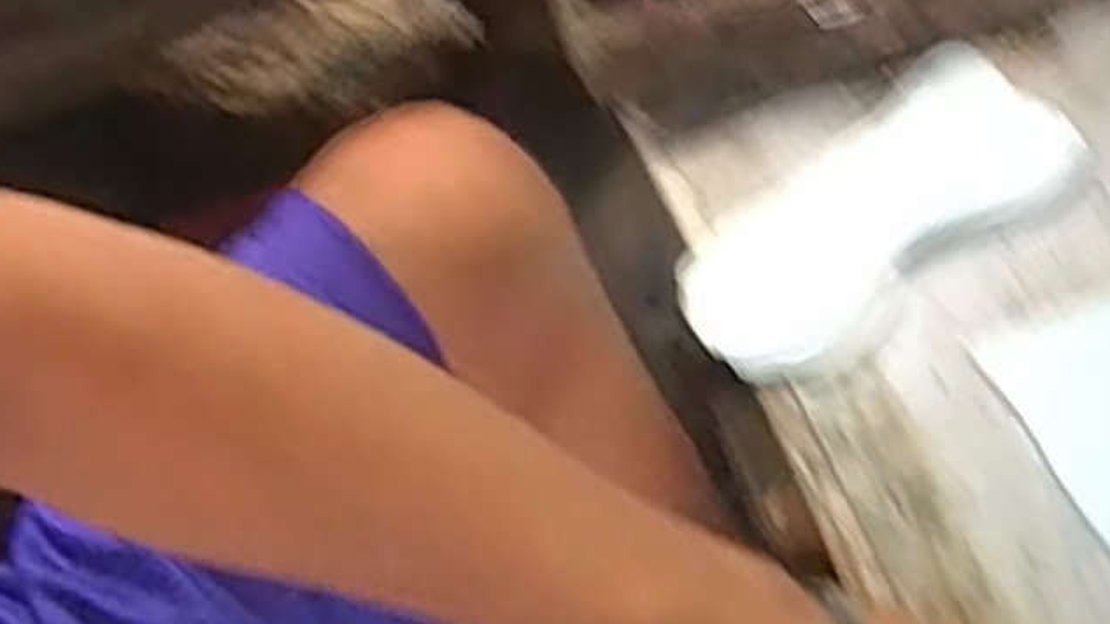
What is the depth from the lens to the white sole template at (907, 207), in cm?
73.2
